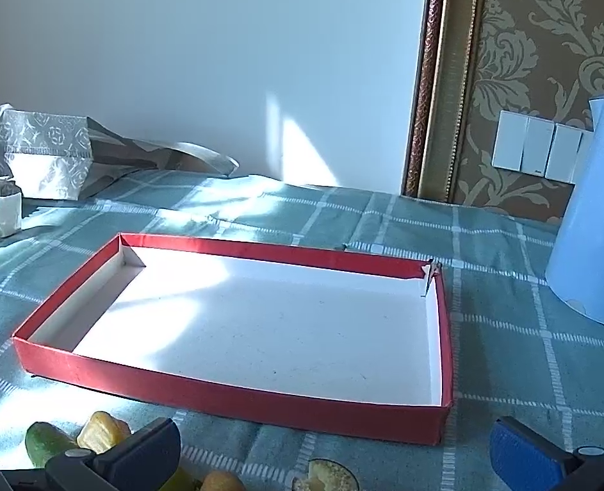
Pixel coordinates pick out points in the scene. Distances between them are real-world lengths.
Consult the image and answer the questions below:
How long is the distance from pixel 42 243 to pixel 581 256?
0.600 meters

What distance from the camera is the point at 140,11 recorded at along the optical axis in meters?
0.809

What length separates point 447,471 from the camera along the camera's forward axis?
0.264 meters

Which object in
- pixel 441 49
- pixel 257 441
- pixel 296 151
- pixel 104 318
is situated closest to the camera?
pixel 257 441

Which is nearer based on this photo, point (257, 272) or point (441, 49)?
point (257, 272)

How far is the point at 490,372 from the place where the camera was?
350 mm

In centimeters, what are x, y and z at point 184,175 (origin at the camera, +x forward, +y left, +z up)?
(72.5, 18.1, 11.0)

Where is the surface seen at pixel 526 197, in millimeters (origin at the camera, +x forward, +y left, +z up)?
(699, -351, 83)

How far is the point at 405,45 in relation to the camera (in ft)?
2.336

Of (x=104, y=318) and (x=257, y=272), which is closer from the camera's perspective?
(x=104, y=318)

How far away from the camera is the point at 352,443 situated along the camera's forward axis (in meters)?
0.286

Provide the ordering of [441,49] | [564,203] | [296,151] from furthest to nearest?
1. [296,151]
2. [564,203]
3. [441,49]

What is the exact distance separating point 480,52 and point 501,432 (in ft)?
2.128

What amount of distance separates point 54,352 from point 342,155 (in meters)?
0.635

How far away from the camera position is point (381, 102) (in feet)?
2.525

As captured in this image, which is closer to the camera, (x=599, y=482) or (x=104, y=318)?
(x=599, y=482)

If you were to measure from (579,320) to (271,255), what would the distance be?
0.316m

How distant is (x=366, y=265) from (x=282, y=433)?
19.6cm

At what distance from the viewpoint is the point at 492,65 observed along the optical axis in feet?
2.085

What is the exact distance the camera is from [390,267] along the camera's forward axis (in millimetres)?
438

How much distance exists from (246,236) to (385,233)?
0.163 metres

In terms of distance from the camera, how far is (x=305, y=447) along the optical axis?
0.926 feet

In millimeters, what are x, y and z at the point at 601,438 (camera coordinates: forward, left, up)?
(280, -218, -135)
